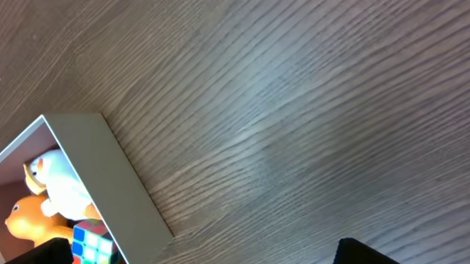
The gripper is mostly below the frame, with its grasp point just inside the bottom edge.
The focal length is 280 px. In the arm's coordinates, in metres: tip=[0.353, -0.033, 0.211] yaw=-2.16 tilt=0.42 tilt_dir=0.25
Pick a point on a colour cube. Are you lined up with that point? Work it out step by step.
Colour cube: pixel (96, 255)
Spot straight below the gripper: (264, 155)
Gap right in the picture ~ -0.184 m
Gap up in the picture ~ -0.121 m
Picture right, in the arm's axes = (cos(yaw), sin(yaw)) = (cos(-2.16), sin(-2.16)) = (-0.556, -0.831)
Picture up, in the arm's axes = (-sin(yaw), cos(yaw)) = (0.831, -0.556)
Move = gap right * picture right + gap up * picture up = -0.184 * (-0.556, -0.831) + (-0.121) * (0.831, -0.556) = (0.002, 0.220) m
Target = tip + move = (0.353, -0.033) + (0.002, 0.220) = (0.355, 0.187) m
Length of the move = sqrt(0.002**2 + 0.220**2) = 0.220 m
Lined up (within 0.02 m)? 0.220 >= 0.02, so no
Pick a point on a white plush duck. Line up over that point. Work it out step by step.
White plush duck: pixel (50, 175)
Spot straight below the gripper: (264, 155)
Gap right in the picture ~ -0.232 m
Gap up in the picture ~ -0.026 m
Picture right, in the arm's axes = (cos(yaw), sin(yaw)) = (cos(-2.16), sin(-2.16)) = (-0.556, -0.831)
Picture up, in the arm's axes = (-sin(yaw), cos(yaw)) = (0.831, -0.556)
Move = gap right * picture right + gap up * picture up = -0.232 * (-0.556, -0.831) + (-0.026) * (0.831, -0.556) = (0.107, 0.207) m
Target = tip + move = (0.353, -0.033) + (0.107, 0.207) = (0.460, 0.174) m
Length of the move = sqrt(0.107**2 + 0.207**2) = 0.233 m
Lined up to begin with (within 0.02 m)? 0.233 >= 0.02, so no
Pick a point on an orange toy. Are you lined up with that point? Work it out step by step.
Orange toy: pixel (37, 227)
Spot straight below the gripper: (264, 155)
Gap right in the picture ~ -0.276 m
Gap up in the picture ~ -0.102 m
Picture right, in the arm's axes = (cos(yaw), sin(yaw)) = (cos(-2.16), sin(-2.16)) = (-0.556, -0.831)
Picture up, in the arm's axes = (-sin(yaw), cos(yaw)) = (0.831, -0.556)
Move = gap right * picture right + gap up * picture up = -0.276 * (-0.556, -0.831) + (-0.102) * (0.831, -0.556) = (0.069, 0.286) m
Target = tip + move = (0.353, -0.033) + (0.069, 0.286) = (0.422, 0.253) m
Length of the move = sqrt(0.069**2 + 0.286**2) = 0.294 m
Lined up (within 0.02 m)? 0.294 >= 0.02, so no
